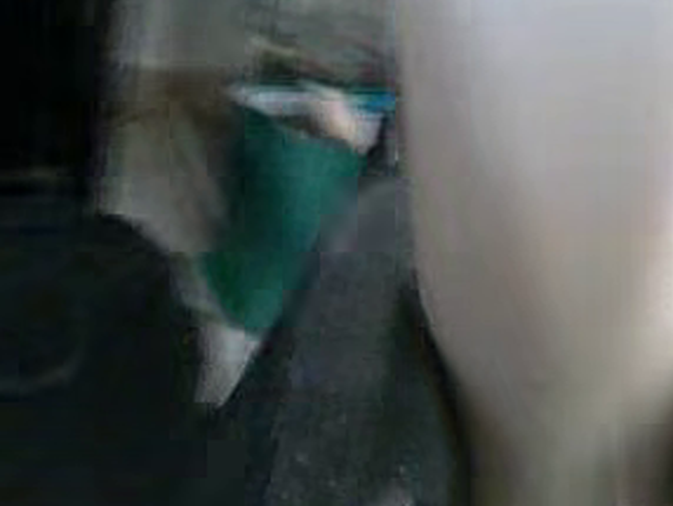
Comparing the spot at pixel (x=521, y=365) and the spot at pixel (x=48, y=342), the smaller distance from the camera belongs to the spot at pixel (x=521, y=365).
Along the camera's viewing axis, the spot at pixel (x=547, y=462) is 65 mm out.
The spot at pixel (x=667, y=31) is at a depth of 53 mm.
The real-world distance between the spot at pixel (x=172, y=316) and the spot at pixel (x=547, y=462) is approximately 809 mm.
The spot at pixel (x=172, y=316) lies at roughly 858 mm from the camera.
